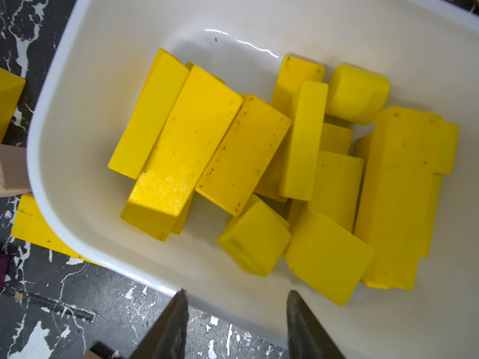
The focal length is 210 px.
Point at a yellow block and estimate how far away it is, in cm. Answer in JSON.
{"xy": [227, 183], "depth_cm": 11.8}
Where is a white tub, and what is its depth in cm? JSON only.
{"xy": [461, 69], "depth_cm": 11.5}
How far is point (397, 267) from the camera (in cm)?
11.9
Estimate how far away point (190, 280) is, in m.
0.106
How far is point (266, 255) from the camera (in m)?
0.121
